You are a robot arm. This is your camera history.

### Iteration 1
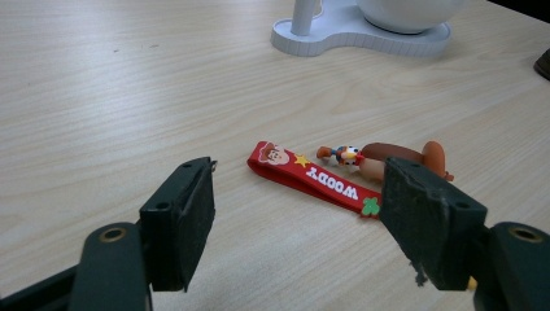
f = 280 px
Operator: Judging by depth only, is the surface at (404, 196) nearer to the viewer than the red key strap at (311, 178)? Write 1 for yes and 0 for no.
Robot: 1
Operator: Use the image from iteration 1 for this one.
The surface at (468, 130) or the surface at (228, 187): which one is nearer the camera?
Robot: The surface at (228, 187), I think.

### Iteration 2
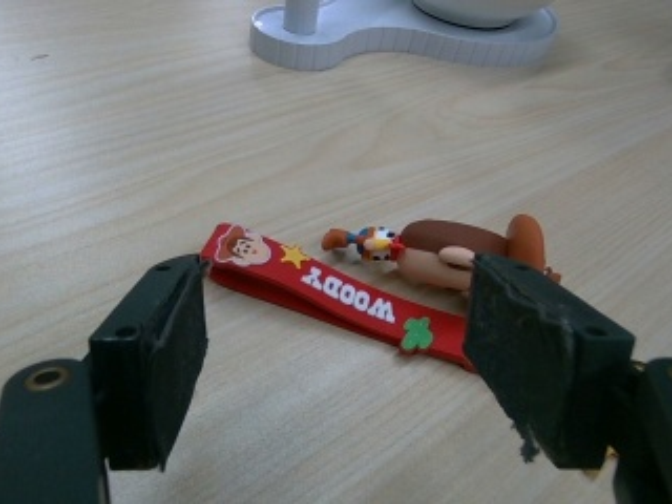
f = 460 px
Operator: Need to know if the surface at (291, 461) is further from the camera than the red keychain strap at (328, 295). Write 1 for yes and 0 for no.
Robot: 0
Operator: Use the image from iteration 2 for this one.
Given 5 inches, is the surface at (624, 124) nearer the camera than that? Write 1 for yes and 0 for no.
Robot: 0
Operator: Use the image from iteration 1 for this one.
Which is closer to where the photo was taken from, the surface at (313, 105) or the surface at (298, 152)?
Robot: That's the surface at (298, 152).

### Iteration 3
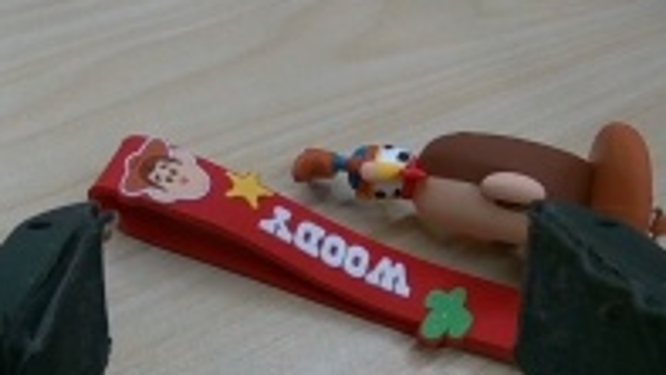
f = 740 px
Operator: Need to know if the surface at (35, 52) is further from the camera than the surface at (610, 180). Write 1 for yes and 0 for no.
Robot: 1

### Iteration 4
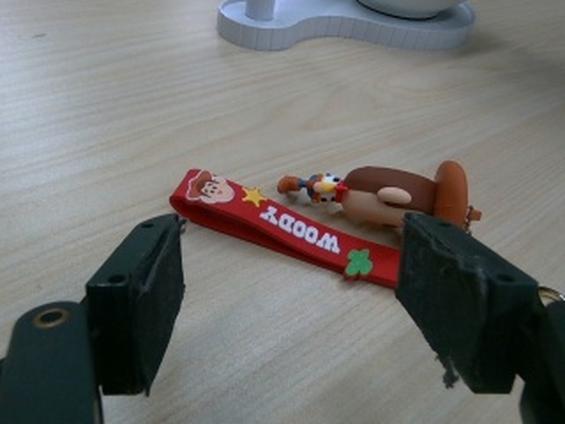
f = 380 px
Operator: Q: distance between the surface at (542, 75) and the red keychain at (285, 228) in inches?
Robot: They're about 11.4 inches apart.
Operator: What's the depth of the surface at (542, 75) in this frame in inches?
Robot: Looks like 12.4 inches.
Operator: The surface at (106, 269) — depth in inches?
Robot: It's roughly 2.8 inches from the lens.
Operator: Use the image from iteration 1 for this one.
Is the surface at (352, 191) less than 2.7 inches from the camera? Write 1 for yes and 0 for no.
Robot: 0
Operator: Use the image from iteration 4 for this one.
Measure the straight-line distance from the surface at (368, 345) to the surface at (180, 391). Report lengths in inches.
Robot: It's about 2.4 inches.
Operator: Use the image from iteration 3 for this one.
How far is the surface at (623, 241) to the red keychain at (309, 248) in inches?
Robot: ~2.7 inches
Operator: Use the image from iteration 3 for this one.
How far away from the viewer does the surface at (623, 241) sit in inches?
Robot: Approximately 3.5 inches.
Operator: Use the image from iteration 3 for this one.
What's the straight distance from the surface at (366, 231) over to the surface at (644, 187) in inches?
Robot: 2.2 inches or so.
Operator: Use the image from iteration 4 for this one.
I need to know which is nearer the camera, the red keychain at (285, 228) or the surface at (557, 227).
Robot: The red keychain at (285, 228), by the look of it.
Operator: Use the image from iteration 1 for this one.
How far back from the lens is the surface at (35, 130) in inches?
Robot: Estimated at 6.7 inches.
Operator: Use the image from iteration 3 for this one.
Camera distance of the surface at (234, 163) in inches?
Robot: The camera is 6.7 inches from the surface at (234, 163).
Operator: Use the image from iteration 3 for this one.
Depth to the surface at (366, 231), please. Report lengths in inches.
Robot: The camera is 6.4 inches from the surface at (366, 231).
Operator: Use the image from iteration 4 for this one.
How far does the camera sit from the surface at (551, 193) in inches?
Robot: I'd say 8.0 inches.
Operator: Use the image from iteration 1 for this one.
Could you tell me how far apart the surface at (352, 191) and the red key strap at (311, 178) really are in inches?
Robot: Looks like 1.0 inches.
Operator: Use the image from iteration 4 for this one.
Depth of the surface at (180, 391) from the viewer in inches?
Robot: It's roughly 4.2 inches from the lens.
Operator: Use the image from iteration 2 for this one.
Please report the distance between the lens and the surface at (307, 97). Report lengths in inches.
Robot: That's 9.5 inches.
